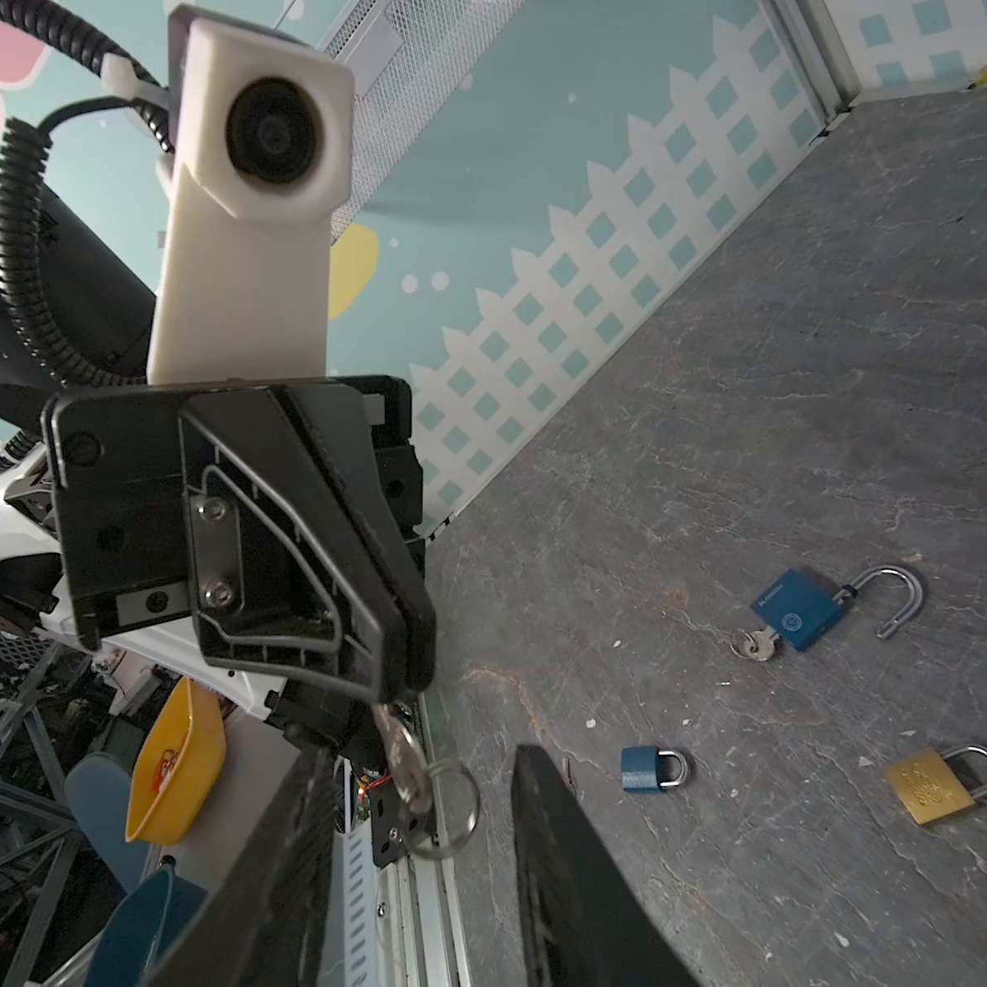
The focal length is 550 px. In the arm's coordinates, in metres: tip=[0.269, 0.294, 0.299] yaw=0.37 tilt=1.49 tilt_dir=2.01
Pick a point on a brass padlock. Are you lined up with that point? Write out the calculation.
Brass padlock: pixel (933, 793)
Spot straight below the gripper: below the picture
Offset right in the picture ~ 0.058 m
Offset up in the picture ~ 0.081 m
Picture right, in the arm's axes = (cos(yaw), sin(yaw)) = (cos(0.37), sin(0.37)) = (0.932, 0.362)
Picture up, in the arm's axes = (-sin(yaw), cos(yaw)) = (-0.362, 0.932)
Move = offset right * picture right + offset up * picture up = 0.058 * (0.932, 0.362) + 0.081 * (-0.362, 0.932) = (0.025, 0.096) m
New position = tip + move = (0.269, 0.294) + (0.025, 0.096) = (0.294, 0.390) m
Distance to move = sqrt(0.025**2 + 0.096**2) = 0.099 m
Lined up (within 0.02 m)? 0.099 >= 0.02, so no
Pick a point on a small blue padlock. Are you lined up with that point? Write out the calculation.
Small blue padlock: pixel (795, 608)
Spot straight below the gripper: below the picture
Offset right in the picture ~ 0.059 m
Offset up in the picture ~ 0.184 m
Picture right, in the arm's axes = (cos(yaw), sin(yaw)) = (cos(0.37), sin(0.37)) = (0.932, 0.362)
Picture up, in the arm's axes = (-sin(yaw), cos(yaw)) = (-0.362, 0.932)
Move = offset right * picture right + offset up * picture up = 0.059 * (0.932, 0.362) + 0.184 * (-0.362, 0.932) = (-0.012, 0.193) m
New position = tip + move = (0.269, 0.294) + (-0.012, 0.193) = (0.257, 0.487) m
Distance to move = sqrt((-0.012)**2 + 0.193**2) = 0.193 m
Lined up (within 0.02 m)? 0.193 >= 0.02, so no
